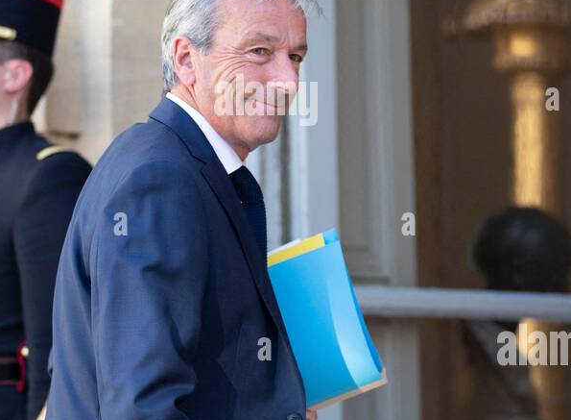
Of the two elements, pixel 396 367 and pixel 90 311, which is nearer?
pixel 90 311

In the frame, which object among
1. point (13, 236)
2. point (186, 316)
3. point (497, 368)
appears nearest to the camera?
point (186, 316)

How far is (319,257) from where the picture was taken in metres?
5.44

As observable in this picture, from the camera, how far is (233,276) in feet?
16.8

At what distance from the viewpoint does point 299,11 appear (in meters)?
5.32

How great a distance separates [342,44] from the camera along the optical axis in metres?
8.20

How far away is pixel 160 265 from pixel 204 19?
493 millimetres

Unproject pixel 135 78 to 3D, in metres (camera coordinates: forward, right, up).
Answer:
(7.75, -0.28, 0.25)

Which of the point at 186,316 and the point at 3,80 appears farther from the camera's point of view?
the point at 3,80

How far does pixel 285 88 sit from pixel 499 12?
364 cm

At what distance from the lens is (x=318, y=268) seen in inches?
213

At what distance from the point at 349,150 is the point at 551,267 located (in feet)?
2.26

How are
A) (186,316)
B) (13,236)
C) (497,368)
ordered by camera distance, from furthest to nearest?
1. (497,368)
2. (13,236)
3. (186,316)

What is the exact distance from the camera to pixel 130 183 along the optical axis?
4984mm

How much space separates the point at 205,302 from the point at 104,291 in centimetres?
19

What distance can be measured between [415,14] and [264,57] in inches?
129

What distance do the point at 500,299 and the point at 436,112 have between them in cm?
47

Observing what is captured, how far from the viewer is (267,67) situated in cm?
526

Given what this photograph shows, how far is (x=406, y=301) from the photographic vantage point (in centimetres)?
813

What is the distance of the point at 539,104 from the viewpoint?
8.97 metres

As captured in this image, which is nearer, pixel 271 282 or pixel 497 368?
pixel 271 282

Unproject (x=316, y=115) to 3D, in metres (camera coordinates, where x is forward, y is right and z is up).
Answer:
(7.96, 0.06, 0.18)

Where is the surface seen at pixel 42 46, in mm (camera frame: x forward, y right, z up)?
(7397, -441, 296)
